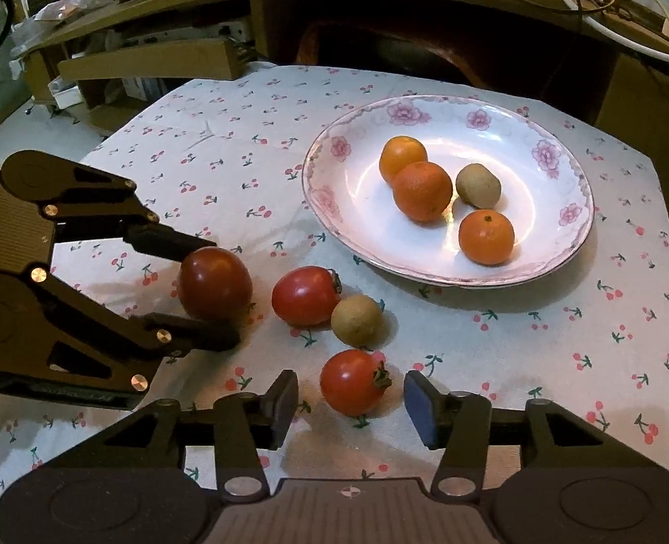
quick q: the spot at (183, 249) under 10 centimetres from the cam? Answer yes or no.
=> No
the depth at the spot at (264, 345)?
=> 18.6 centimetres
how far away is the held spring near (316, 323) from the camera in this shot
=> Not in this picture
